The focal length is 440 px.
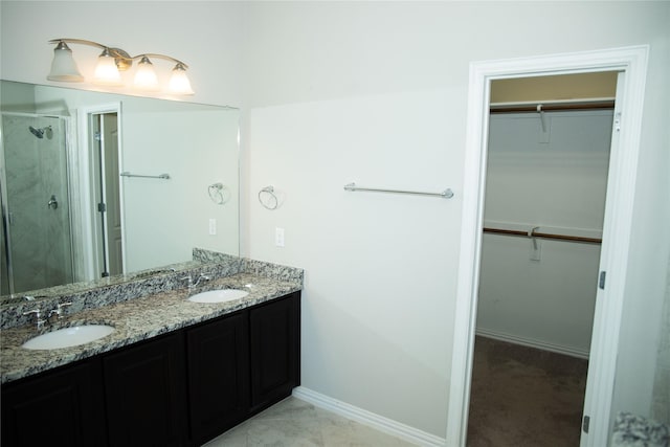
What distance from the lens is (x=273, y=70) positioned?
9.33 ft

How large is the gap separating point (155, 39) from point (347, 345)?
2.13 metres

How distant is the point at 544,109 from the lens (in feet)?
11.8

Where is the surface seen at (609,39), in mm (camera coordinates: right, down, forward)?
(1153, -773, 1834)

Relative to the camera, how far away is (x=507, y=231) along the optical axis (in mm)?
3955

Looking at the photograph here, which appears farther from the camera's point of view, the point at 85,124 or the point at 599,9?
the point at 85,124

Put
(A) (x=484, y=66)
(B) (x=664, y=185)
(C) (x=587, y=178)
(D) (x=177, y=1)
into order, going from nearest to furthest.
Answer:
1. (B) (x=664, y=185)
2. (A) (x=484, y=66)
3. (D) (x=177, y=1)
4. (C) (x=587, y=178)

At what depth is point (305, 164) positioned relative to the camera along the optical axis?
109 inches

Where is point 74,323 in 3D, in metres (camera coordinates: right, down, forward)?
(-1.21, 0.47, 2.04)

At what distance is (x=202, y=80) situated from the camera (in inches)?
108

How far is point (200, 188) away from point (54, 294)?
1.06 meters

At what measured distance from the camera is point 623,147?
1853mm

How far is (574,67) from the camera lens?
75.7 inches

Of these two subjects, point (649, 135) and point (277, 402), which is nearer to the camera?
point (649, 135)

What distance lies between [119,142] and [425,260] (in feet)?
5.80

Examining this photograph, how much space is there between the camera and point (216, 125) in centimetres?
289

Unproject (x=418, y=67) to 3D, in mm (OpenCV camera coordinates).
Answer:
(440, -825, 2311)

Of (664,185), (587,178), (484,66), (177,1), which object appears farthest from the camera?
(587,178)

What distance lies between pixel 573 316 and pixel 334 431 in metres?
2.34

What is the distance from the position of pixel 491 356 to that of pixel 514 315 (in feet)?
1.67

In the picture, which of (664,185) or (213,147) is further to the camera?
(213,147)

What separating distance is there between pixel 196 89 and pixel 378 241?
4.85 feet

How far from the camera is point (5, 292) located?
1954mm
